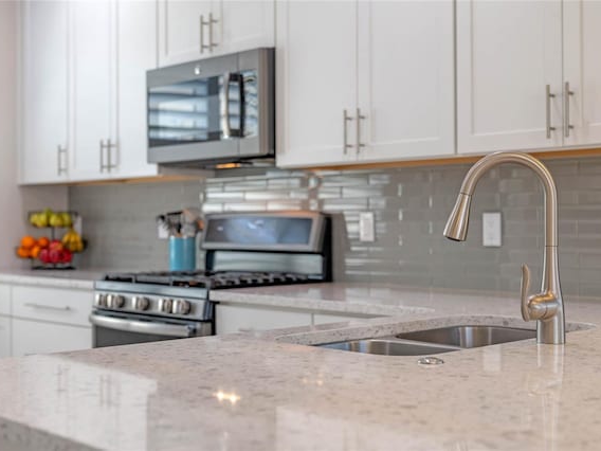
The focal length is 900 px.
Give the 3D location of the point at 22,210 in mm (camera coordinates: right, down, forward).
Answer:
(-1560, -86, 5091)

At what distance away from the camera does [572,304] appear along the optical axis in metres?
2.77

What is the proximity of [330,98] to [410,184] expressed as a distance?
0.47 metres

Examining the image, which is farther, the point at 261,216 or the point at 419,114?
the point at 261,216

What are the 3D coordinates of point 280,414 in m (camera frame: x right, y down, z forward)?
(-0.02, 0.24, 1.14)

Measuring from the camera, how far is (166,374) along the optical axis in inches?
56.4

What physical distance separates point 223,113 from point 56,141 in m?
1.47

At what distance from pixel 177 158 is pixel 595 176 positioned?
179cm

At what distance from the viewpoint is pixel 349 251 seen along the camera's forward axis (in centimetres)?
376

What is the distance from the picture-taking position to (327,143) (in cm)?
335

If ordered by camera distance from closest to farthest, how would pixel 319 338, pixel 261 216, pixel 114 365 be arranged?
1. pixel 114 365
2. pixel 319 338
3. pixel 261 216

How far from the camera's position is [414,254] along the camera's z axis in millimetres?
3522

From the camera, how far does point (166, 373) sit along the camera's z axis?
144cm

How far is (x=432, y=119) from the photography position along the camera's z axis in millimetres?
3026

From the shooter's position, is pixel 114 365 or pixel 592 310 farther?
pixel 592 310

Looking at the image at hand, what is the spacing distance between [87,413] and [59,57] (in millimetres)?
3895

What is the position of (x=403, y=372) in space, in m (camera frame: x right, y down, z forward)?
(0.16, 0.23, 1.44)

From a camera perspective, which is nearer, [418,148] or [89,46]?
[418,148]

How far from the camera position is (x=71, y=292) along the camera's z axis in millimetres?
4098

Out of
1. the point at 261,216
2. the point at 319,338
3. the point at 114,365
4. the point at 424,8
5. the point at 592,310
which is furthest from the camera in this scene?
the point at 261,216

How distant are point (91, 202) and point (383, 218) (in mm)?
2185

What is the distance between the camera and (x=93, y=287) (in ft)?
12.9

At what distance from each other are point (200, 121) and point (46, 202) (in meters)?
1.76
